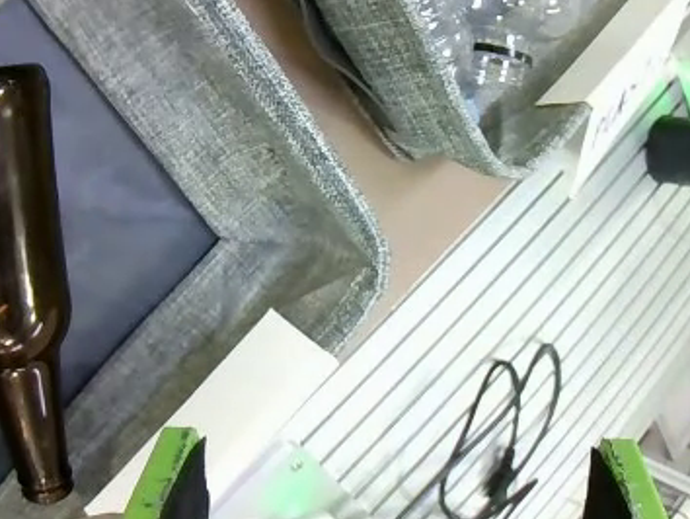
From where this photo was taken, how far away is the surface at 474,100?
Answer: 0.380 m
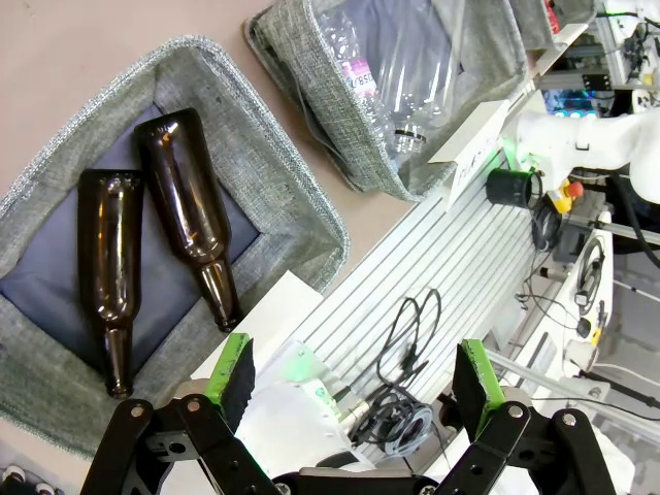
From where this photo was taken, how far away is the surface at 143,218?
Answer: 0.299 m
